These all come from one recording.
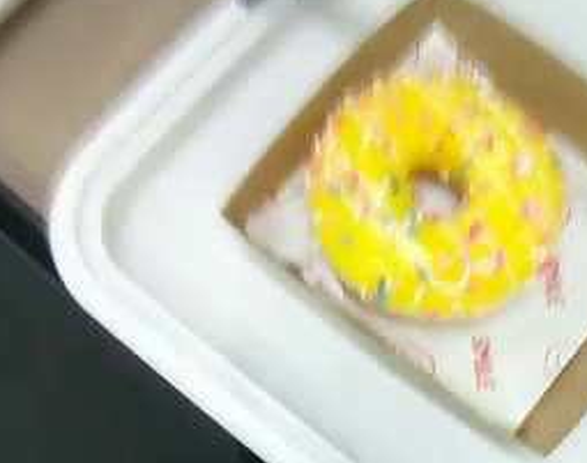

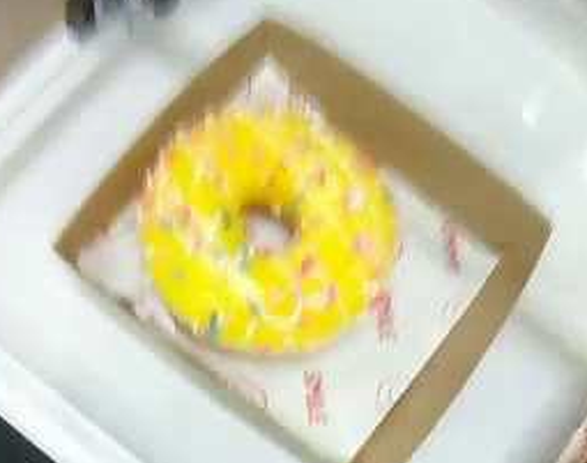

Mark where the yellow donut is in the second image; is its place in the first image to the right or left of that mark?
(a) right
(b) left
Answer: (a)
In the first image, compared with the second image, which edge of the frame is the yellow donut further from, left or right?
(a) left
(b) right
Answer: (a)
